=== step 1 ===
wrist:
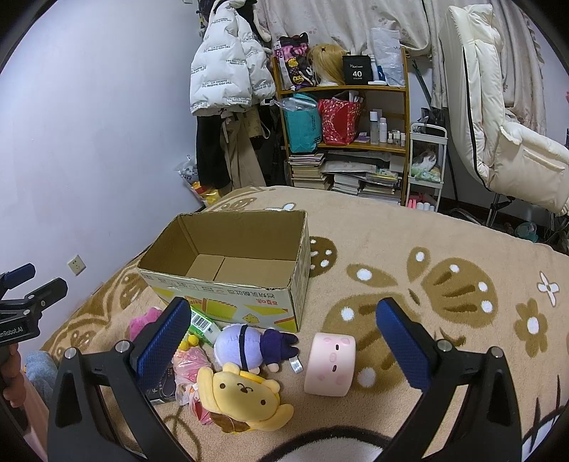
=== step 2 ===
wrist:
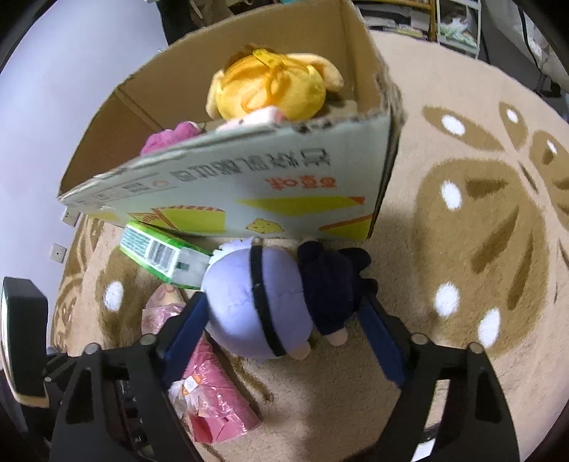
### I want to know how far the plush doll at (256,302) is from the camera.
Close to 101mm.

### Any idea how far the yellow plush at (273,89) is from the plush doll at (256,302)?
138mm or so.

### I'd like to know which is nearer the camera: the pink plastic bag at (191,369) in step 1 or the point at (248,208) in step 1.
The pink plastic bag at (191,369) in step 1 is in front.

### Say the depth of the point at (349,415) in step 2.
It's 103mm away.

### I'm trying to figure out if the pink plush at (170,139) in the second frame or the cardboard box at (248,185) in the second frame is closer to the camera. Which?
The closer one is the cardboard box.

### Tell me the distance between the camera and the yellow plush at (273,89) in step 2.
It's 130mm away.

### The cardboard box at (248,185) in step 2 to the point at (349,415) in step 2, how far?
They're about 150mm apart.

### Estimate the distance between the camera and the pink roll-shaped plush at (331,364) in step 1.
206mm, roughly.

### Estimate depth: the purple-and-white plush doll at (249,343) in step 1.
The purple-and-white plush doll at (249,343) in step 1 sits about 248mm away.

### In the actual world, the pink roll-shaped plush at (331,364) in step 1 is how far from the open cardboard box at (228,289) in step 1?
Roughly 146mm in a straight line.

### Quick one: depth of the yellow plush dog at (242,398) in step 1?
Depth: 184mm.

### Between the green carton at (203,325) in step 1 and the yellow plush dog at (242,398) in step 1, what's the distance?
Close to 116mm.

